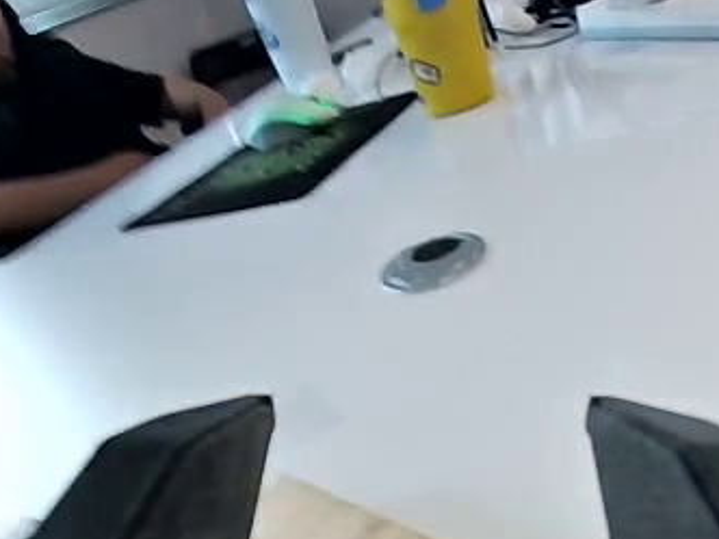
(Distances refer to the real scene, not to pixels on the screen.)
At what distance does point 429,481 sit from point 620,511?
0.127 meters

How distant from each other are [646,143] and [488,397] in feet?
0.768

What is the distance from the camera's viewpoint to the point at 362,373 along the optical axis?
28.1cm

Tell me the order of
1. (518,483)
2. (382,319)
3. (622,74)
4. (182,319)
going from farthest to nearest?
(622,74)
(182,319)
(382,319)
(518,483)

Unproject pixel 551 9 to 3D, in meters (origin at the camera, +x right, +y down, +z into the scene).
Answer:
(0.235, -0.309, 0.857)

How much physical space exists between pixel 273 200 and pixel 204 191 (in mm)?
159

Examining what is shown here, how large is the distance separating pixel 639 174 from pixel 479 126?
0.704 ft

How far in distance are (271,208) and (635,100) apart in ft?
0.951

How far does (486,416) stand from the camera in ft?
0.728

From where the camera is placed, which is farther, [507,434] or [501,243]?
[501,243]

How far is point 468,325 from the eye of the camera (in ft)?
0.927

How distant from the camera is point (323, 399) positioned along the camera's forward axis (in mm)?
275

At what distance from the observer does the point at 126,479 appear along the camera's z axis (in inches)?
2.74

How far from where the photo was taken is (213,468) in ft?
0.258

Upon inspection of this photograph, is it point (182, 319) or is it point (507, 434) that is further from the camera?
point (182, 319)

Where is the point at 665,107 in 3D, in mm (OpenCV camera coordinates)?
(198, -103, 438)

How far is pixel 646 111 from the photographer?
443mm

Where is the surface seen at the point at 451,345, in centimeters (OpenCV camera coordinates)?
(3.9, 3.2, 27.3)

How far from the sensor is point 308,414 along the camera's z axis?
26.9 cm

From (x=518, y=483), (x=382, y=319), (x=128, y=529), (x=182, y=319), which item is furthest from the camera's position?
(x=182, y=319)

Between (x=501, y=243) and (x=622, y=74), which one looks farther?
(x=622, y=74)

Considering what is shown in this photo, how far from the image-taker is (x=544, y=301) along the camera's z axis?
276mm
